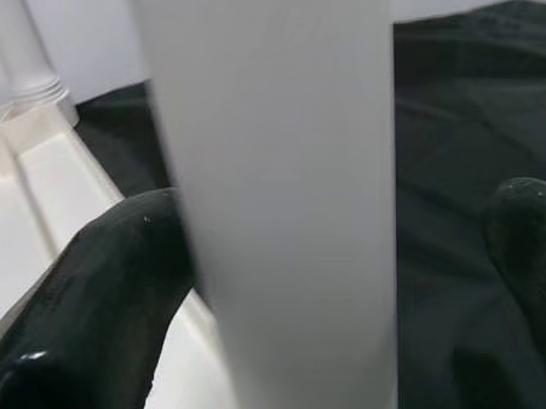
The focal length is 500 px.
[request] Work out how far the spot at (x=93, y=329) is from the leg @ (x=276, y=131).
A: 3 centimetres B: 2 centimetres C: 6 centimetres
[reply] A
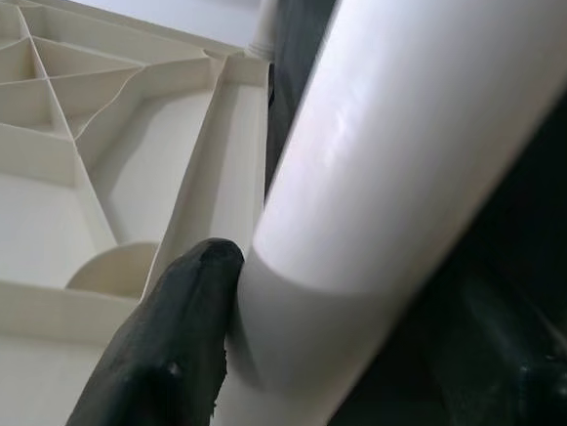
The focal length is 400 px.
[request] Work out how far the spot at (x=355, y=196) is from the spot at (x=215, y=332).
A: 21 centimetres B: 3 centimetres C: 11 centimetres D: 6 centimetres
[reply] B
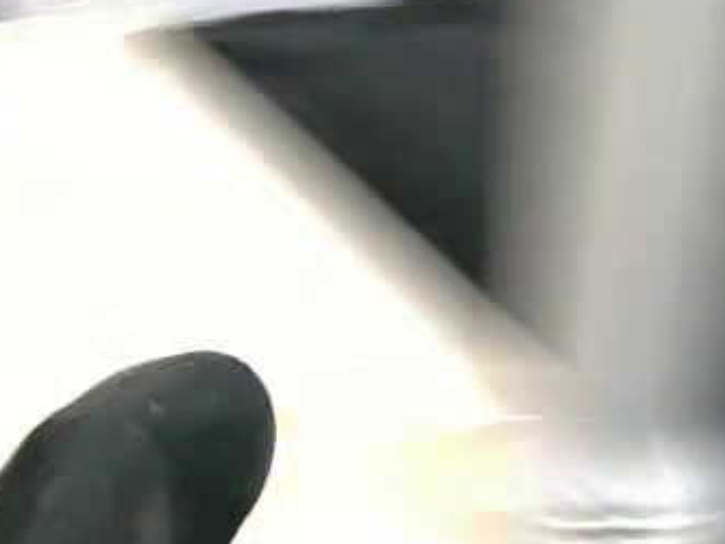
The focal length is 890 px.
[request] Work out how far the spot at (x=85, y=481) is from the spot at (x=220, y=381).
A: 6 centimetres B: 4 centimetres C: 2 centimetres
[reply] C
